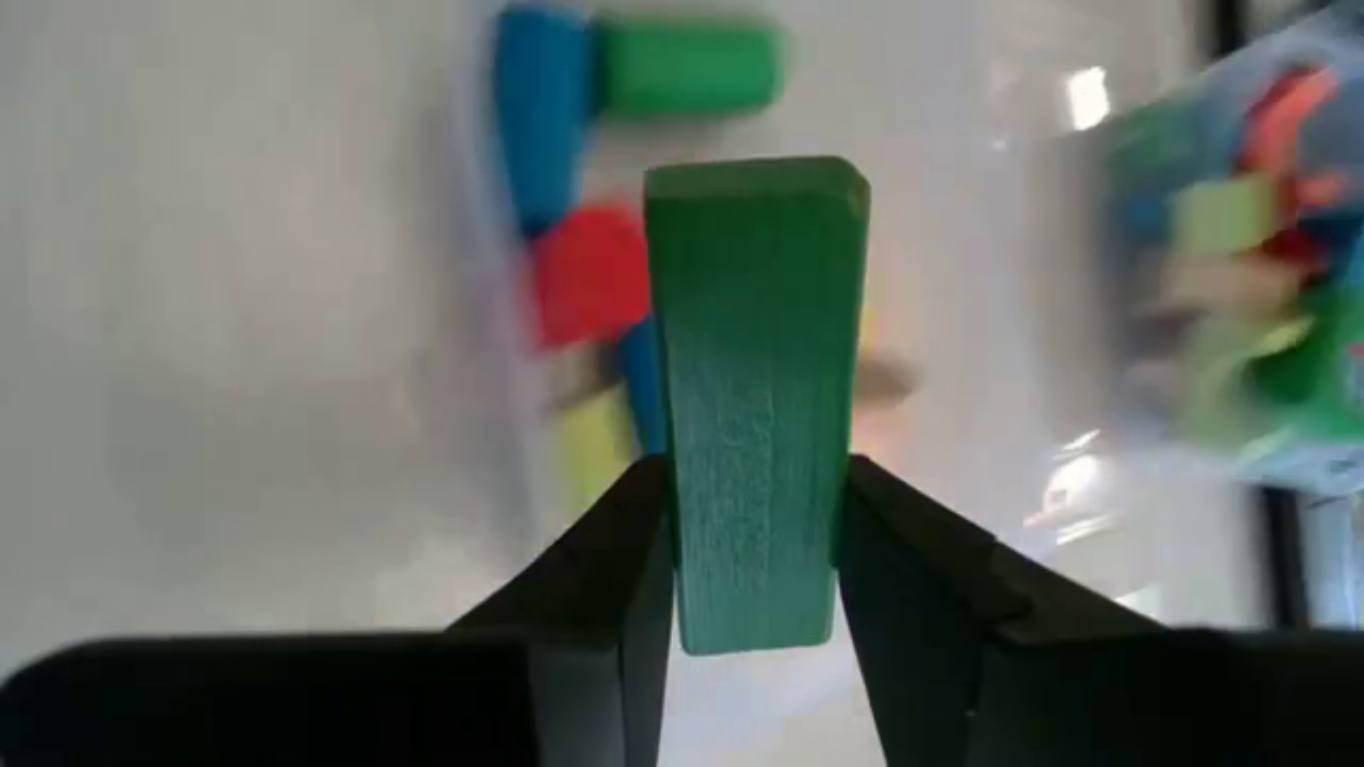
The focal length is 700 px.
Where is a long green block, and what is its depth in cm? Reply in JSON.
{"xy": [755, 222], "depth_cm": 7.6}
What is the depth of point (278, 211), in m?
0.19
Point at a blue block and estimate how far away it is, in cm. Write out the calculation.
Location: (542, 60)
Edges: (497, 120), (587, 120)
Size in pixels = 587 - 497 = 90 px
Physical size: about 2.4 cm
Distance from the camera = focal length * physical size / size in pixels = 700 * 2.4 / 90 = 18.7 cm
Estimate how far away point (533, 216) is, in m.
0.19
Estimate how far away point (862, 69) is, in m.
0.28
